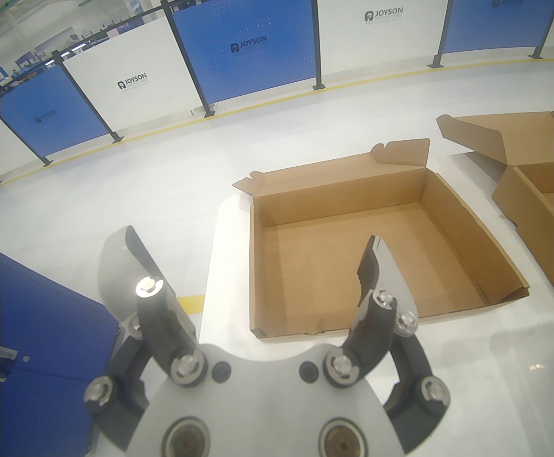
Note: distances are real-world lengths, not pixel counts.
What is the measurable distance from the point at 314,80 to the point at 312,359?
128.43 inches

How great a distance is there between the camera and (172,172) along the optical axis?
2101 mm

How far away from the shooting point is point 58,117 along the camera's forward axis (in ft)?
9.040

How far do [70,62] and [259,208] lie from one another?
3642mm

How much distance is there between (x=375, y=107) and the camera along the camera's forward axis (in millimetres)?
2043

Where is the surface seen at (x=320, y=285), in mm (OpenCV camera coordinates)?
(80, 88, 319)

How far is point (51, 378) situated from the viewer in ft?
2.319

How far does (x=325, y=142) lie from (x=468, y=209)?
176.4 cm

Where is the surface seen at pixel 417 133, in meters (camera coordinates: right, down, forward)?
(1.238, -0.788, 1.662)

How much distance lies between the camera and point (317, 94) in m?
2.535

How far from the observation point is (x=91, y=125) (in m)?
2.907

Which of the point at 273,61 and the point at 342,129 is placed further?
the point at 273,61

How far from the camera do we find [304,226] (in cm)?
39.7

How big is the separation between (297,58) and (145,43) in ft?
5.840

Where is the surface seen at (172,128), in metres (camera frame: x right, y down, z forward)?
(-1.358, -1.413, 2.863)

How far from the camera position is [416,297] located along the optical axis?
279mm

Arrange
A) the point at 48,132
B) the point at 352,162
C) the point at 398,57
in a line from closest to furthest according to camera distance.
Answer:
1. the point at 352,162
2. the point at 398,57
3. the point at 48,132

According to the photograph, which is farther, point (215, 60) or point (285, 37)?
point (215, 60)

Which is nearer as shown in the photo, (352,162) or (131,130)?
(352,162)

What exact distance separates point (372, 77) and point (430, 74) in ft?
2.203

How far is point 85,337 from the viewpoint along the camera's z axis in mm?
882

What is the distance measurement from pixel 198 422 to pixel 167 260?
1530 millimetres

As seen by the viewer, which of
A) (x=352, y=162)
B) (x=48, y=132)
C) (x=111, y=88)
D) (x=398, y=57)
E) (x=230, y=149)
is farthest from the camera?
(x=48, y=132)
